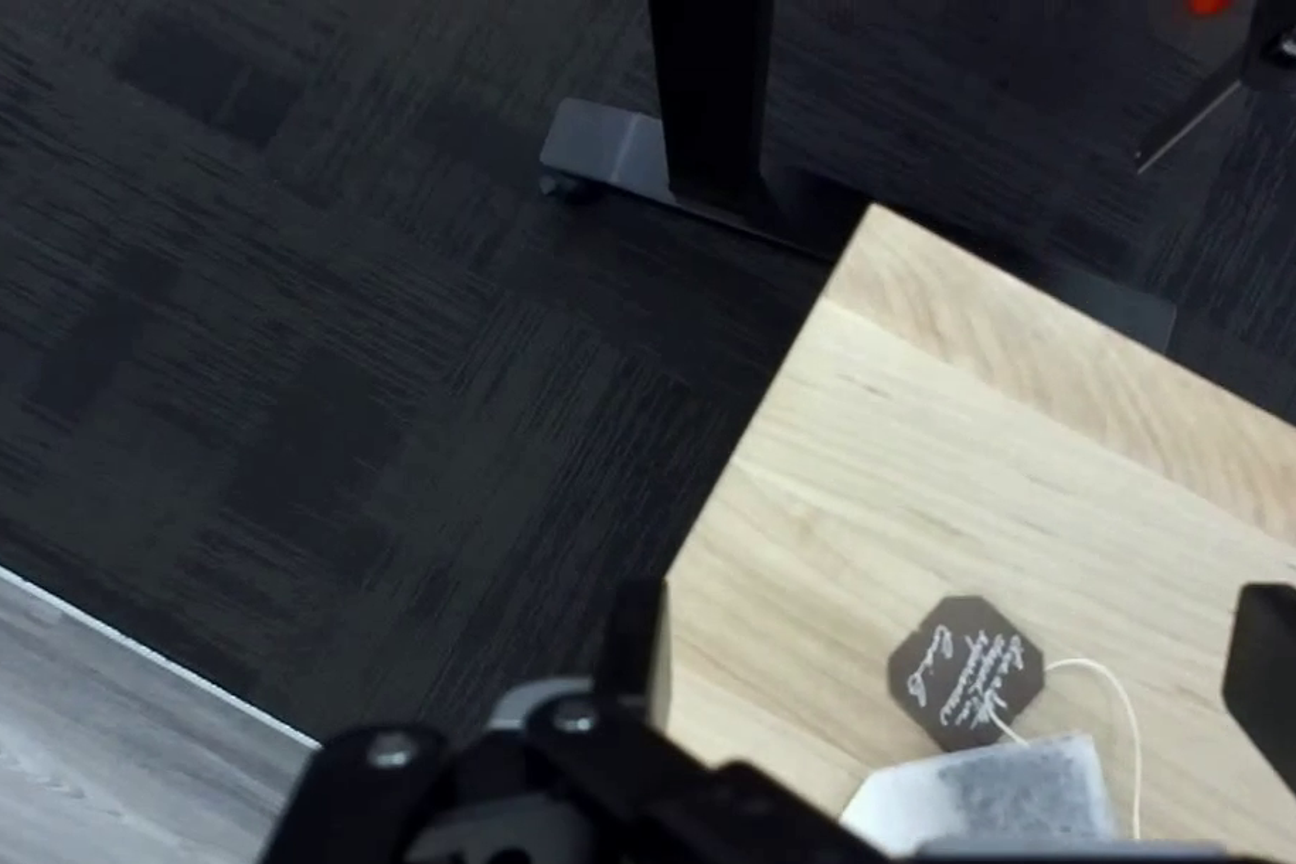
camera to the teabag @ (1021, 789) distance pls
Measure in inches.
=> 8.1 in.
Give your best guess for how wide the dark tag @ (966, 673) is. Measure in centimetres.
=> 2.8 cm.
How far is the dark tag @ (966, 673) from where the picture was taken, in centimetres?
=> 21.7 cm.
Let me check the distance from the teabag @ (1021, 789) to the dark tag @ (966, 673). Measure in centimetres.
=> 2.5 cm.
